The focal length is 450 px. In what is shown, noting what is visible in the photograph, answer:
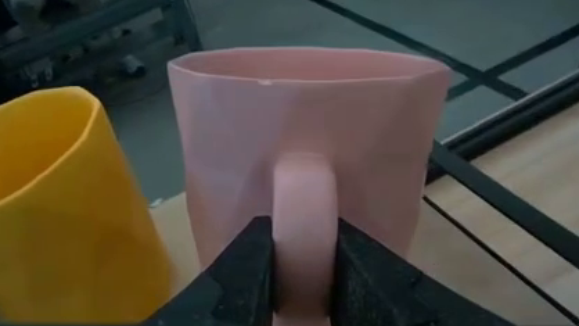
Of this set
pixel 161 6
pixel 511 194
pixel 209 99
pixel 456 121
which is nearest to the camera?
pixel 209 99

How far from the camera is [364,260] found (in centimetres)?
8.1

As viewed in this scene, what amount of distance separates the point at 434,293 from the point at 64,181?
13.0 centimetres

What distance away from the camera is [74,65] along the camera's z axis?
2923 mm

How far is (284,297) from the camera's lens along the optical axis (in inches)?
3.68

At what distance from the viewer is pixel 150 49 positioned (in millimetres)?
3223

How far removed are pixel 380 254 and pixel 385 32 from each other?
2634 millimetres

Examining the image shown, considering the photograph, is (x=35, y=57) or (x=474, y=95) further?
(x=35, y=57)

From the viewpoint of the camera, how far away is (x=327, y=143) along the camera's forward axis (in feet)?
0.368

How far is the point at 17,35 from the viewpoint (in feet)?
8.164

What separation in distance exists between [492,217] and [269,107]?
0.337m

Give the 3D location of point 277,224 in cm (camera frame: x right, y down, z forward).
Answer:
(-0.3, 1.3, 9.4)

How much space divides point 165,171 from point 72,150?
1.993 m

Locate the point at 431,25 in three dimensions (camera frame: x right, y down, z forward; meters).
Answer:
(0.768, -0.747, 2.485)

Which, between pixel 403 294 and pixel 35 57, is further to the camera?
pixel 35 57

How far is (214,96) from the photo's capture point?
11.2cm

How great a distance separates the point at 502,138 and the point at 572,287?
0.166m

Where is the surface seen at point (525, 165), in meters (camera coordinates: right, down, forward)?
(0.217, 0.002, 0.425)

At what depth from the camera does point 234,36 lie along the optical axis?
10.015ft

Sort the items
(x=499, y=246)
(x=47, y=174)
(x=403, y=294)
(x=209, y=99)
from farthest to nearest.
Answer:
(x=499, y=246), (x=47, y=174), (x=209, y=99), (x=403, y=294)

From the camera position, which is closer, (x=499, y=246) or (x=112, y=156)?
(x=112, y=156)

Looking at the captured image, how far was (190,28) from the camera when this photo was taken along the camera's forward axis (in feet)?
9.123

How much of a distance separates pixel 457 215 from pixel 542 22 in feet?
7.369
